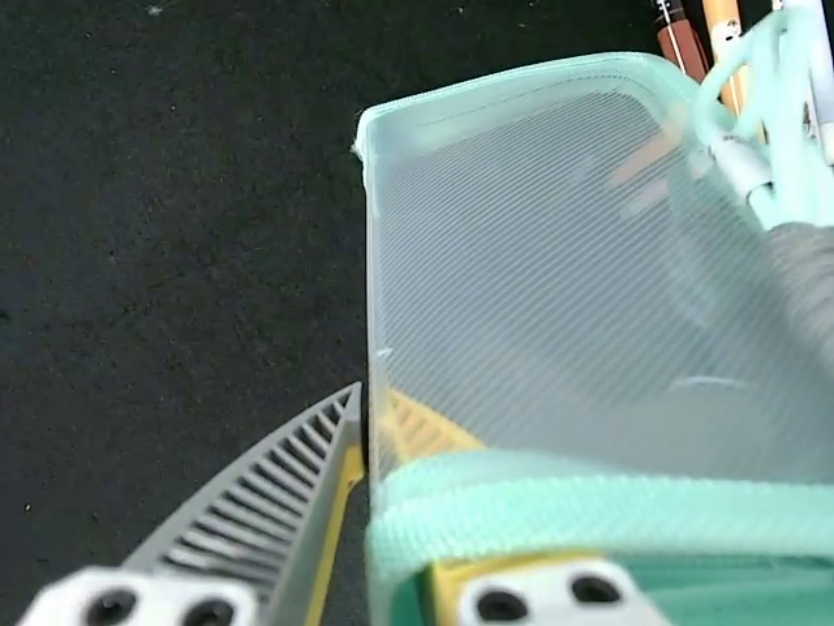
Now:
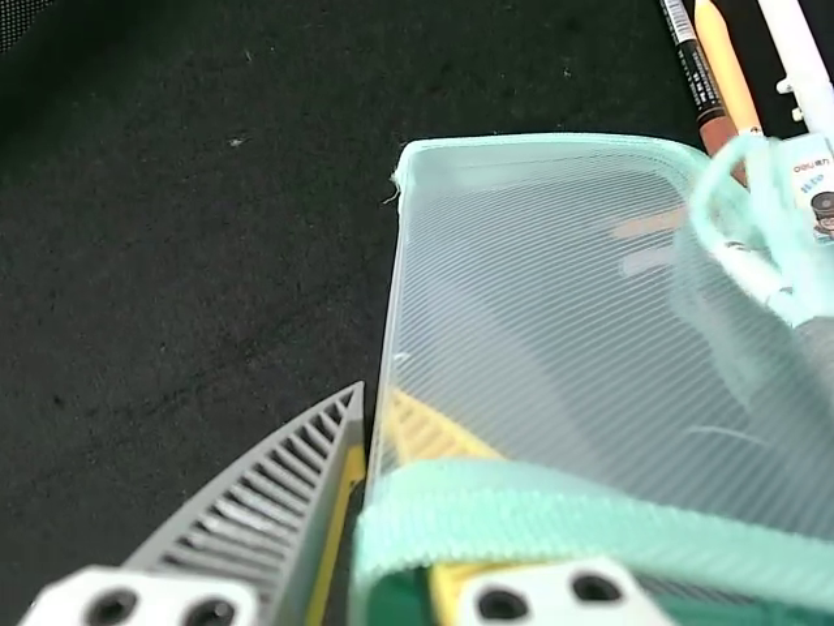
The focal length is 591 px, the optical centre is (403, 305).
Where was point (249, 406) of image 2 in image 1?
[218, 315]
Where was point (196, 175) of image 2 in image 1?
[111, 52]
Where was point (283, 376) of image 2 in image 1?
[250, 284]
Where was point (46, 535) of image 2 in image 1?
[24, 445]
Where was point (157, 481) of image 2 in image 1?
[132, 390]
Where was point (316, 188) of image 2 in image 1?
[260, 72]
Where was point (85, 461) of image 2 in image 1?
[49, 374]
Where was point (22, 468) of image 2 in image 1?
out of view
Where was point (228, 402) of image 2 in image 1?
[194, 311]
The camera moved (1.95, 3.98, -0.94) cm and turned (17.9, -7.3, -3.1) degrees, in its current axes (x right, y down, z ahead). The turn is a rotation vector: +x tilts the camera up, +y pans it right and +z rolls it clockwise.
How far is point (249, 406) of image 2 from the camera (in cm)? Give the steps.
Match in image 1: (218, 315)
Lens distortion: small
Without the rotation = (218, 315) rotated by (-17.9, 7.3, 3.1) degrees = (286, 495)
Disparity in y = 495 - 406 = 89 px
Pixels from centre = 495 - 305 = 190 px
Depth = (focal length * move down - pixels from centre * move ahead) / disparity = (591 * 3.98 - 190 * (-0.94)) / 89 = (2352.18 - (-178.6)) / 89 = 2530.78 / 89 = 28.4 cm
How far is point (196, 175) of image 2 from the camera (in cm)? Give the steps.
Match in image 1: (111, 52)
Lens distortion: small
Without the rotation = (111, 52) rotated by (-17.9, 7.3, 3.1) degrees = (226, 246)
Disparity in y = 246 - 175 = 71 px
Pixels from centre = 246 - 305 = -59 px
Depth = (focal length * move down - pixels from centre * move ahead) / disparity = (591 * 3.98 - (-59) * (-0.94)) / 71 = (2352.18 - 55.46) / 71 = 2296.72 / 71 = 32.3 cm
